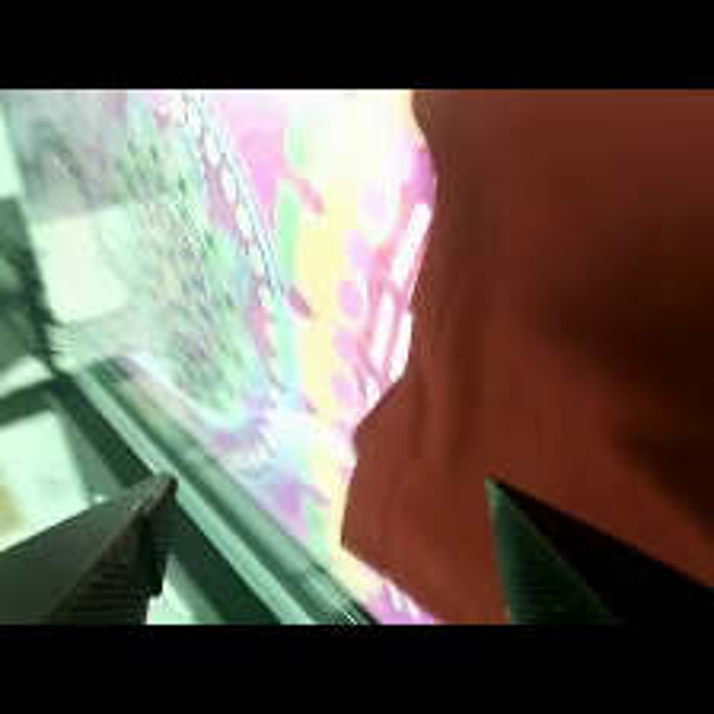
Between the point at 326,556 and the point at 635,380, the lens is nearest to the point at 635,380.
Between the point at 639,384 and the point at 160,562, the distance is 11.5 cm.
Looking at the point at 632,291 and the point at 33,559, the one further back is the point at 632,291.
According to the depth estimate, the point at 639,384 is 16.8 cm from the camera.
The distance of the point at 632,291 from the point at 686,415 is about 3.0 cm.
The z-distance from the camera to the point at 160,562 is 15.7 cm.
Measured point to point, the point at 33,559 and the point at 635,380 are 13.3 cm apart.
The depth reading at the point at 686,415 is 16.1 cm.
